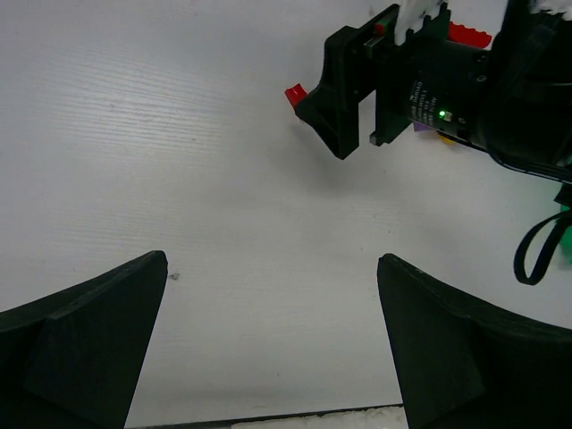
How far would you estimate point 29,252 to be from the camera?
29.0 cm

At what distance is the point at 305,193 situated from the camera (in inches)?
14.20

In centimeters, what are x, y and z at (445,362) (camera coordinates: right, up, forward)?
(4.1, -3.6, 8.7)

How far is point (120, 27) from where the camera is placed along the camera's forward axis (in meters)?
0.314

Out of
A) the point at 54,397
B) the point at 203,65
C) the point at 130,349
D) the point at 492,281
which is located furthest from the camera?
the point at 492,281

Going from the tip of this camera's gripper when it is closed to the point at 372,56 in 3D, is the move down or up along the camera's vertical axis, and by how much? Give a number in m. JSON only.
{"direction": "up", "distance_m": 0.119}

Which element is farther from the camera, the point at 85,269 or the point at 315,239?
the point at 315,239

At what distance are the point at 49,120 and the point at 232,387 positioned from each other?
0.293 m

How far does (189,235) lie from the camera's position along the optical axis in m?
0.327

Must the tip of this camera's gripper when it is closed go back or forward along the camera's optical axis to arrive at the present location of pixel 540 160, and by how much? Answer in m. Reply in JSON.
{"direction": "forward", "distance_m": 0.034}

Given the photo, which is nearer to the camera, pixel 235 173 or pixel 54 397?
pixel 54 397

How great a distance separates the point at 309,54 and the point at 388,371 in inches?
13.90

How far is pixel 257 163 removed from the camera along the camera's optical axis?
0.347 m

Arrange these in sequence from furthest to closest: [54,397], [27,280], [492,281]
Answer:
1. [492,281]
2. [27,280]
3. [54,397]

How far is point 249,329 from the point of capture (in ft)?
1.121

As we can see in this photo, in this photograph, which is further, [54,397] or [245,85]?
[245,85]

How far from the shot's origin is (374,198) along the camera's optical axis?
1.258ft

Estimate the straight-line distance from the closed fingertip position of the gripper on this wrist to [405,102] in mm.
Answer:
159

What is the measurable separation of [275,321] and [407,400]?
0.246 metres

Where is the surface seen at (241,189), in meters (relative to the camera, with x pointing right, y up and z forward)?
(-0.040, 0.029, 0.342)

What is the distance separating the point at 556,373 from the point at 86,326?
10.0 centimetres

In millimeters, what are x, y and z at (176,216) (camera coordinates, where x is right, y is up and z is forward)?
(-98, 3, 324)

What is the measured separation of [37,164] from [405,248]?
36.9 centimetres

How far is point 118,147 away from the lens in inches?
12.25

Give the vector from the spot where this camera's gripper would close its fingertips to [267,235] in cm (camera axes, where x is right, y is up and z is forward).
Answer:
(-0.9, 0.1, 19.9)

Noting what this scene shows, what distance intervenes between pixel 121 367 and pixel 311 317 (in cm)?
26.9

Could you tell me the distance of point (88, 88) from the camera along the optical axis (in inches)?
12.01
